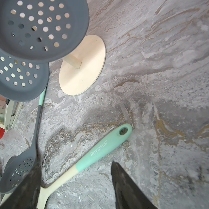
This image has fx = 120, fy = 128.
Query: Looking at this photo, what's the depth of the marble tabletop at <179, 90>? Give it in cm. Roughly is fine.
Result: About 16 centimeters.
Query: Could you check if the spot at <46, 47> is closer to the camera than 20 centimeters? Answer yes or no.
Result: Yes.
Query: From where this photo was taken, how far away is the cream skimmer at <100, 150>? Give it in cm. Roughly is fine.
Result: About 18 centimeters.
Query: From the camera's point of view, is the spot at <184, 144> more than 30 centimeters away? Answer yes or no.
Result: No.
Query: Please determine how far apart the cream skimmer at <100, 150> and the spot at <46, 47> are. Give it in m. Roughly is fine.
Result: About 0.15 meters.
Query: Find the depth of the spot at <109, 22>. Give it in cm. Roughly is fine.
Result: About 25 centimeters.
